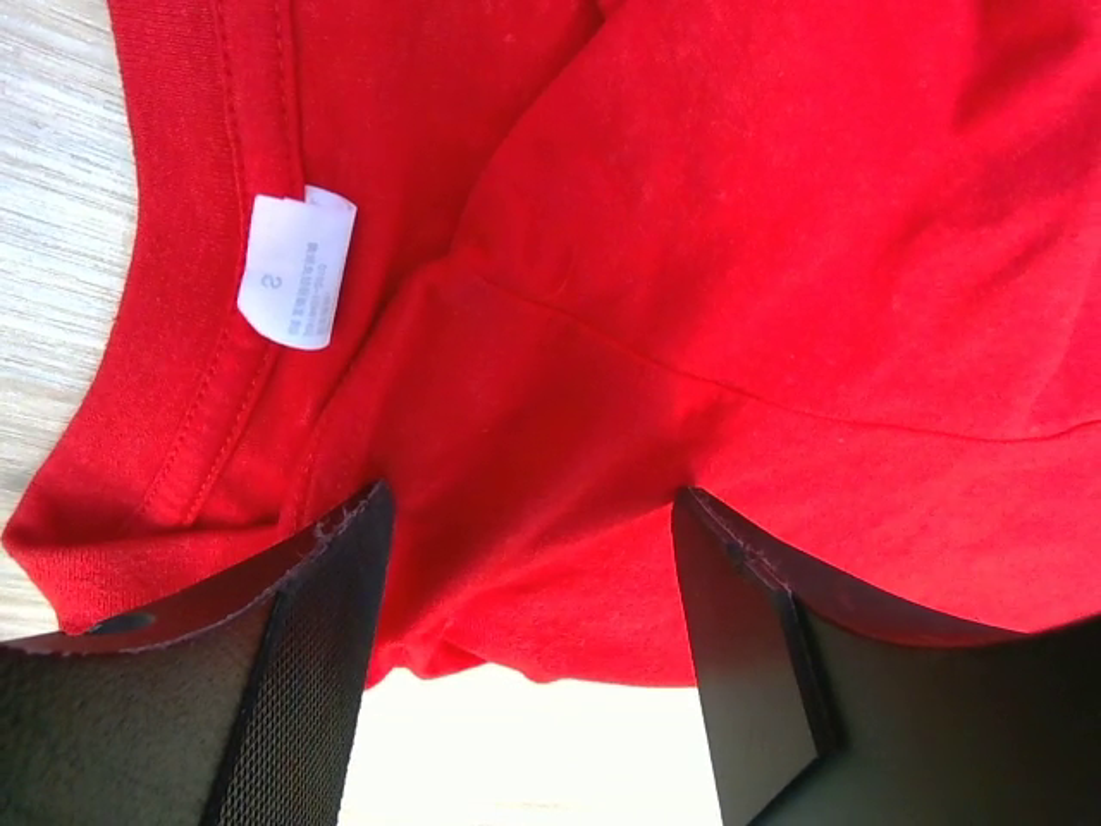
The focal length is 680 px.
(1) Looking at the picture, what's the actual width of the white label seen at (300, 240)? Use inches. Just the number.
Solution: 0.6
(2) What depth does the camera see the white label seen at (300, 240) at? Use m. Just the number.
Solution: 0.118
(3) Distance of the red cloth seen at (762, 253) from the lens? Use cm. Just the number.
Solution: 13.4
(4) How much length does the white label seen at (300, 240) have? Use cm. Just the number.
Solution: 2.8
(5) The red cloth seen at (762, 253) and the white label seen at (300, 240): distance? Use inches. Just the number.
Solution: 3.4
